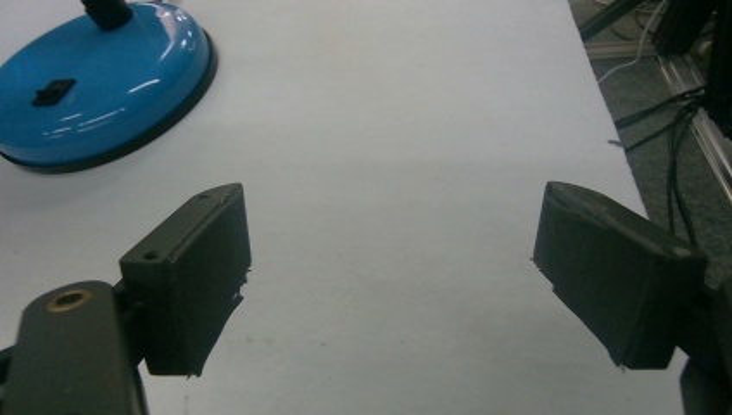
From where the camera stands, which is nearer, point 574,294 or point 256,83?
point 574,294

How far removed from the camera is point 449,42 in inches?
8.76

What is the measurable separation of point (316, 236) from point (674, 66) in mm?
1422

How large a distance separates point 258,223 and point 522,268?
0.110 metres

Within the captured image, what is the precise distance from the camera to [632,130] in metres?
1.058

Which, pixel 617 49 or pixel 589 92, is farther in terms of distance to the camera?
pixel 617 49

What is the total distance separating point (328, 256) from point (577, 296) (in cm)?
9.2

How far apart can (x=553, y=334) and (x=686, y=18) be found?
1.401m

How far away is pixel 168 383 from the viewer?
0.132m

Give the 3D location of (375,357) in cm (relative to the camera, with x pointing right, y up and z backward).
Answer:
(0.3, -5.1, -12.7)

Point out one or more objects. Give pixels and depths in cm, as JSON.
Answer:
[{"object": "small black switch", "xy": [52, 90], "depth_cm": 20.3}]

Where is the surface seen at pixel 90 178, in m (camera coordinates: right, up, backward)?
(-0.148, 0.015, -0.200)

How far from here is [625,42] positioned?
1233 millimetres

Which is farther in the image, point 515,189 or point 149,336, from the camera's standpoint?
point 515,189

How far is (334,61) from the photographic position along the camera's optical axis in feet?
0.748

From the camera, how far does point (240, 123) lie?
0.680 feet

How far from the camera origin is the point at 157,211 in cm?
17.9

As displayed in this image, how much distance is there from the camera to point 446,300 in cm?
13.4
